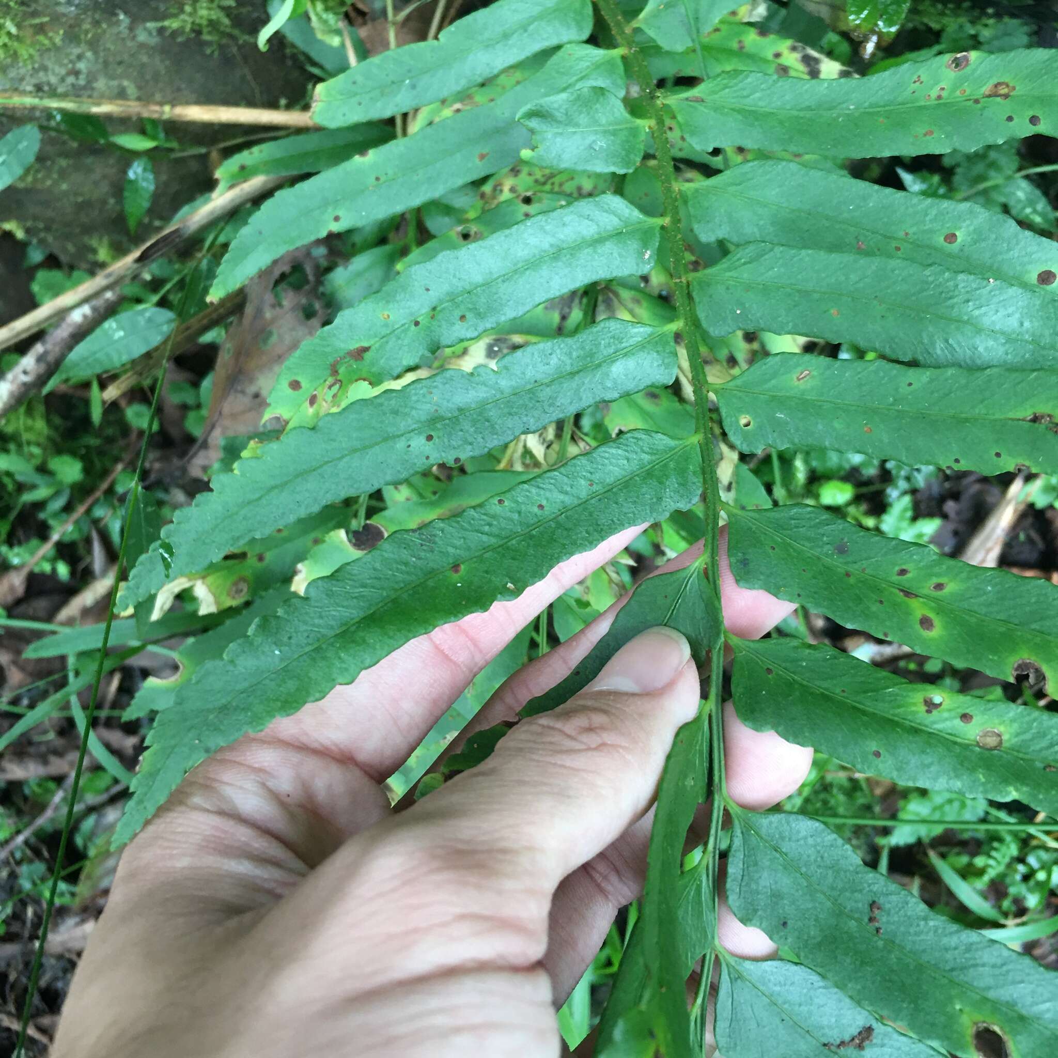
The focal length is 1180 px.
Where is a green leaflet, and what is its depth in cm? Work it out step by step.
Position in the image: (407, 600)
Endpoints: (115, 837), (691, 439)
Size in the image = sqrt((691 - 115)**2 + (837 - 439)**2) = 700 px
Real size ~ 11.0 cm
Depth = focal length * real size / size in the image = 1180 * 11.0 / 700 = 18.5 cm
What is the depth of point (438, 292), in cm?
20.8
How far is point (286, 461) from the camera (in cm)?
19.4
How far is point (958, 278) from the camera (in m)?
0.19
